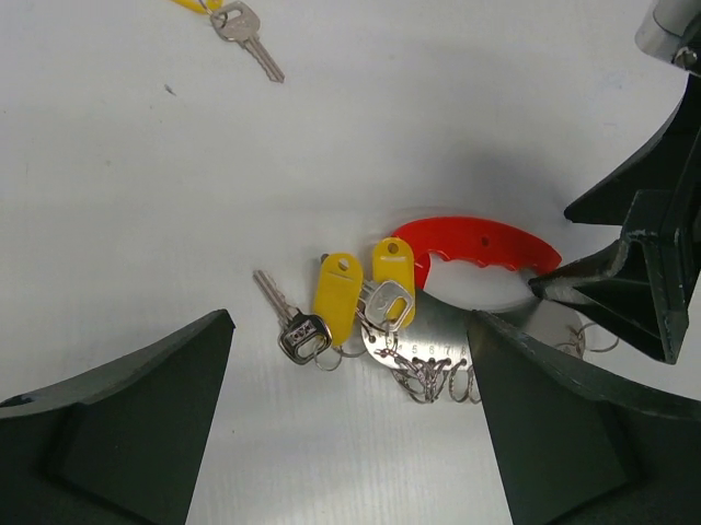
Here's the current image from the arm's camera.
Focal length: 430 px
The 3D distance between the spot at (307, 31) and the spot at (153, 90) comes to 9.6cm.
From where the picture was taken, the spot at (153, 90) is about 22.2cm away.
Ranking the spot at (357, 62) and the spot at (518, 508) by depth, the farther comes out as the spot at (357, 62).
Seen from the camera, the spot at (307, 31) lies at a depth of 25.4cm.
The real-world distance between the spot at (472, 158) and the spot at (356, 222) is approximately 9.1cm.
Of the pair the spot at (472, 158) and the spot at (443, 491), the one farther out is the spot at (472, 158).
